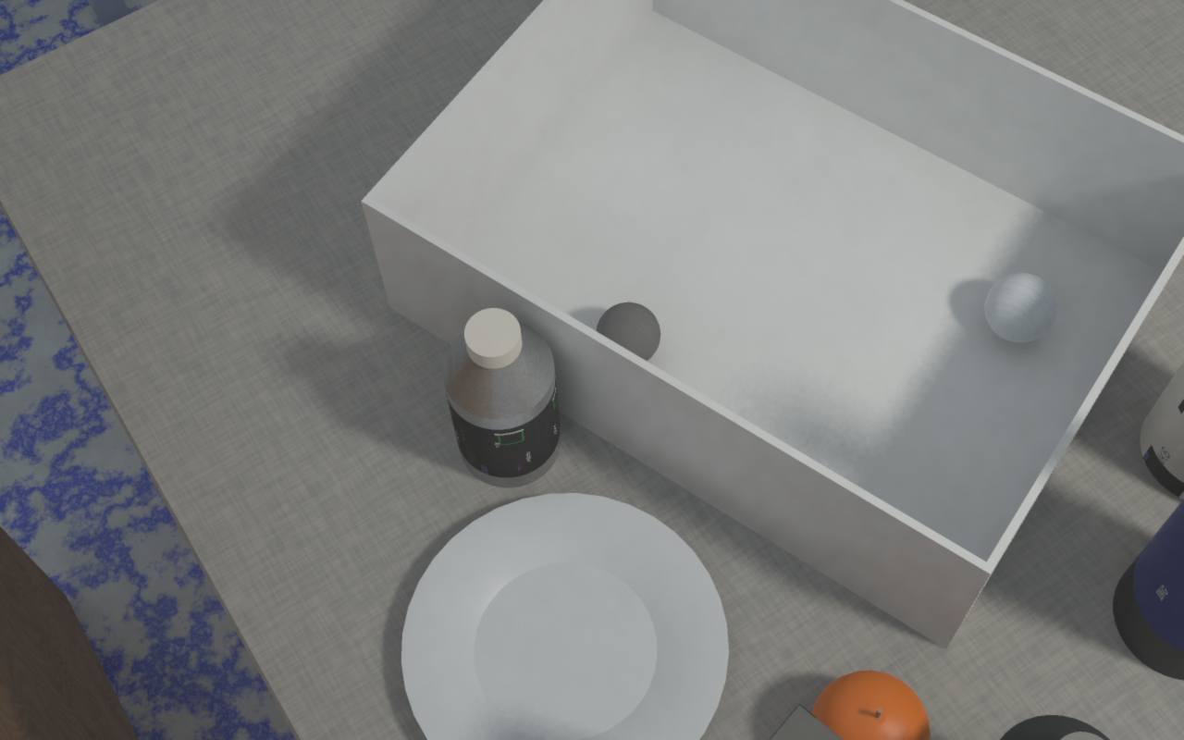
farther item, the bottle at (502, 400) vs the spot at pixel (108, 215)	the spot at pixel (108, 215)
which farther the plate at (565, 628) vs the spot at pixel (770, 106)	the spot at pixel (770, 106)
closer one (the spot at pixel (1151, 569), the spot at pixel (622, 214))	the spot at pixel (1151, 569)
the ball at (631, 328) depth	91.7 cm
